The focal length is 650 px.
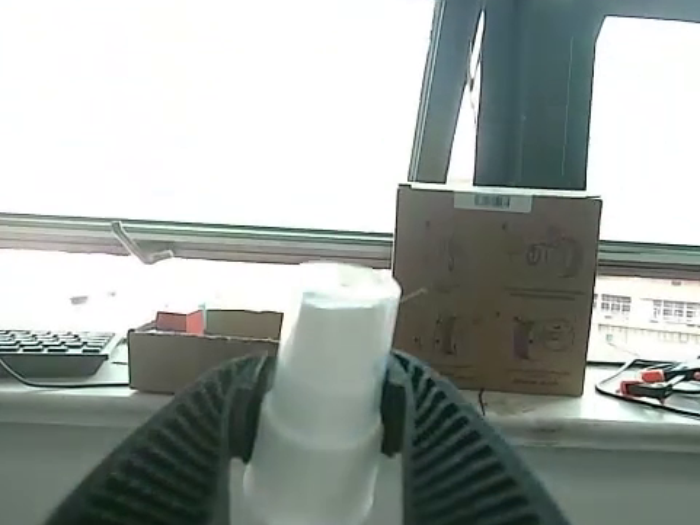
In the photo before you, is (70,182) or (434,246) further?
(70,182)

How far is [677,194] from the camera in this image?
942 mm

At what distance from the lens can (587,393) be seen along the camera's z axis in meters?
0.613

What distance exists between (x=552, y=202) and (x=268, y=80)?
0.469m

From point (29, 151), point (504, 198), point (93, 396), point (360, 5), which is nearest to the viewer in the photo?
point (93, 396)

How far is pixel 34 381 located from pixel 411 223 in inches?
13.63

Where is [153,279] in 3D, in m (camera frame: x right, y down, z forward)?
(-0.305, 0.027, 1.023)

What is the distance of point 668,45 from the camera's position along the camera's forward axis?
854 mm

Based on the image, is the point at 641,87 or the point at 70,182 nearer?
the point at 641,87

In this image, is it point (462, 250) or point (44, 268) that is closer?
point (462, 250)

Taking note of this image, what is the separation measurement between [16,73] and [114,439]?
56.5 cm

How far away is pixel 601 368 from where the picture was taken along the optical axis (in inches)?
27.29

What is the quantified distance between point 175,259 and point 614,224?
0.660 m

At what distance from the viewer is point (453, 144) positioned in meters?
0.936

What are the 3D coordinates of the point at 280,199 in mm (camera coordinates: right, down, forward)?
(-106, -95, 989)

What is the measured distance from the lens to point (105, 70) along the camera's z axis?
87.8 cm

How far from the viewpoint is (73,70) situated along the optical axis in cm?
87.7

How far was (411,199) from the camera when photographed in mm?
586

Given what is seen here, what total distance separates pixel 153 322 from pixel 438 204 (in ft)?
0.880

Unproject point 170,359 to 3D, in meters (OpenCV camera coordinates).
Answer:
(-0.145, 0.079, 0.536)

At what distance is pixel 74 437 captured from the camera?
22.47 inches

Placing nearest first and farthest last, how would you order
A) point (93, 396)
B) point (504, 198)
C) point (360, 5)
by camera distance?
point (93, 396), point (504, 198), point (360, 5)

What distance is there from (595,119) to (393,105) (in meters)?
0.279
